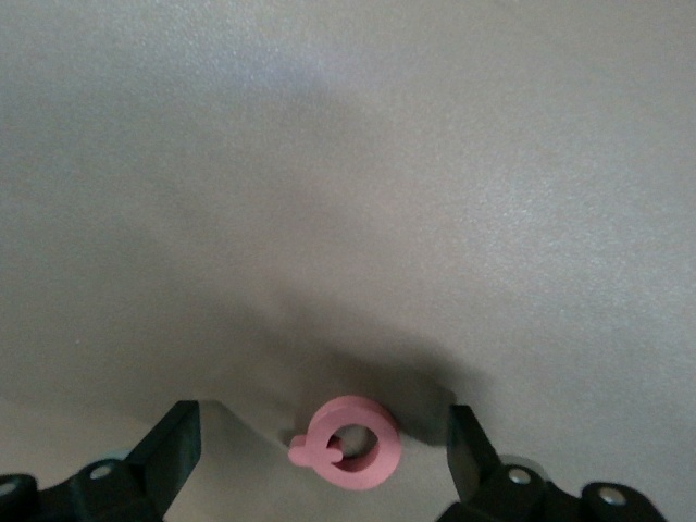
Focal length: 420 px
**Camera-to-point at [108, 145] range?
(A) 7.3 cm
(B) 13.5 cm
(C) 4.0 cm**
B

**is the point at [380, 370] closer than 30 cm to the camera
(A) No
(B) Yes**
B

**What is the direct line distance between the point at [408, 193] and the point at [104, 249]?
(A) 25.9 cm
(B) 10.4 cm
(C) 16.4 cm
(D) 6.6 cm**
B

